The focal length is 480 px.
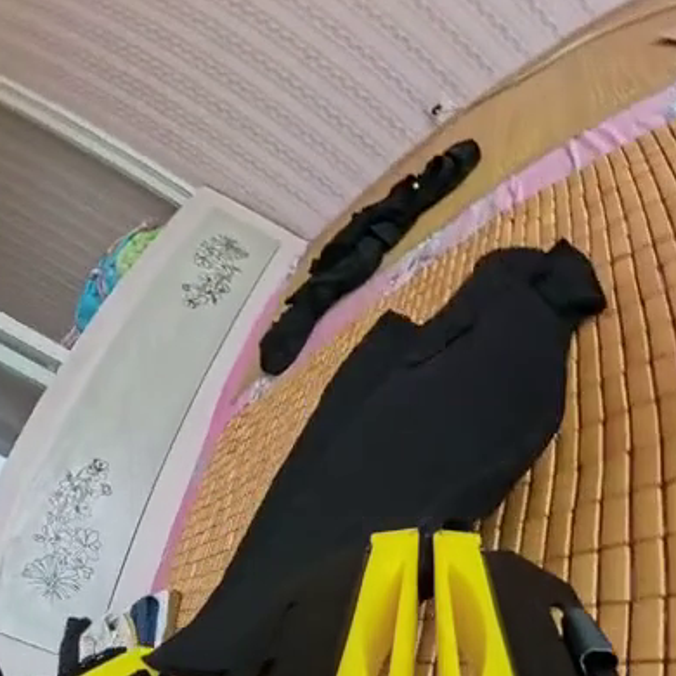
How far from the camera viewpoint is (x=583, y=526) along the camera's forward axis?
257 millimetres

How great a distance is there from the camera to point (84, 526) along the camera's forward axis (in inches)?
42.29

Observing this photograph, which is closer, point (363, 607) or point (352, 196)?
point (363, 607)

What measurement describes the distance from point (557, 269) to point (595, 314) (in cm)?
5.5

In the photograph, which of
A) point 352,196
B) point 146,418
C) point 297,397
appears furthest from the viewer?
point 352,196

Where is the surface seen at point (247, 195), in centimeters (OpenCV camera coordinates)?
(-33.8, -54.0, 185.3)

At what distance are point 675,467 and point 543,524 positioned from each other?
0.098 meters

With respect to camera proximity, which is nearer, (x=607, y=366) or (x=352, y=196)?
(x=607, y=366)

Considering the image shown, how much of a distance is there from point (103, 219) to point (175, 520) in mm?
1294

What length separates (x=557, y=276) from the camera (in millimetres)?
405

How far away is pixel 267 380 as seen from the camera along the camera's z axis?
1.180 metres

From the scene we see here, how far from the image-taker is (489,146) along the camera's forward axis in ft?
3.123

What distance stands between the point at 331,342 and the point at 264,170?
107.5cm

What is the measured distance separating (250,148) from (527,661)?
1837 millimetres

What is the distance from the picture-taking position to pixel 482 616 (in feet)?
0.243

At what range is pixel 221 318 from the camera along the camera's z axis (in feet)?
5.218

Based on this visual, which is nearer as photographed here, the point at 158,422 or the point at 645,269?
the point at 645,269

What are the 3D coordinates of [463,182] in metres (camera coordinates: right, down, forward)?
(0.222, -0.303, 0.917)

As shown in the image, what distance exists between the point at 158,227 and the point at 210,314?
0.487 meters

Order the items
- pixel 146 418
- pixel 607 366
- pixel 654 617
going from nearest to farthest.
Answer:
pixel 654 617
pixel 607 366
pixel 146 418

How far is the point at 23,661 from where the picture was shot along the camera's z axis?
0.834 m

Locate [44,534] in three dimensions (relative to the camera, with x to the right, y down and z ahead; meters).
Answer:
(-0.734, 0.404, 1.019)

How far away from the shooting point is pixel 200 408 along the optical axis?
4.590ft
